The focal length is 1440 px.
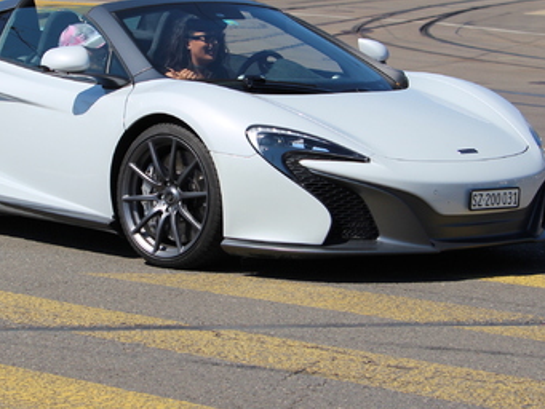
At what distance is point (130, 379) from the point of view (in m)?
4.80

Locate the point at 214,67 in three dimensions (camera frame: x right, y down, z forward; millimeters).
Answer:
(-277, -659, 6942)

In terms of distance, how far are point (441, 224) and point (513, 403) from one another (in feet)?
5.81

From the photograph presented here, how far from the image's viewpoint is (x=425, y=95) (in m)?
7.31

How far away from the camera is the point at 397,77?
7491 millimetres

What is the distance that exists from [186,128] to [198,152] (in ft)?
0.57

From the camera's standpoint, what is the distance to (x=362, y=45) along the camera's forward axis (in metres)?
8.03

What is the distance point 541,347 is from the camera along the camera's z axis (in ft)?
17.6

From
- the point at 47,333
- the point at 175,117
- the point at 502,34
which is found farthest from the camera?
the point at 502,34

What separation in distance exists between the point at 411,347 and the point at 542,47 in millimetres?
17923

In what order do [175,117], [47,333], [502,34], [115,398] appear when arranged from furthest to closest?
1. [502,34]
2. [175,117]
3. [47,333]
4. [115,398]

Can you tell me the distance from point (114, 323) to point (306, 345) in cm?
79

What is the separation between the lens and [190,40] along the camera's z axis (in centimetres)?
703

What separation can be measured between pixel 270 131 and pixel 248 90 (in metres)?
0.52

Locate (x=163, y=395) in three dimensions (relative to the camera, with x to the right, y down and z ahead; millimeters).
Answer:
(-348, 610, 4621)

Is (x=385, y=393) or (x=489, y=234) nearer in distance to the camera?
(x=385, y=393)

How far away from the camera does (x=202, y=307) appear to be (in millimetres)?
5879

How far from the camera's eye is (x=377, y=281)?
21.3 feet

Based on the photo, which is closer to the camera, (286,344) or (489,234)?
(286,344)

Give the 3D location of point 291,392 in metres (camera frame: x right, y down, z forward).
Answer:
(0.06, 0.60, 4.68)

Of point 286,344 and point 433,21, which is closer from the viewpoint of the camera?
point 286,344

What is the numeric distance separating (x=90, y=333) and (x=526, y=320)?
1.72 m

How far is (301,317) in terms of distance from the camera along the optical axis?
227 inches
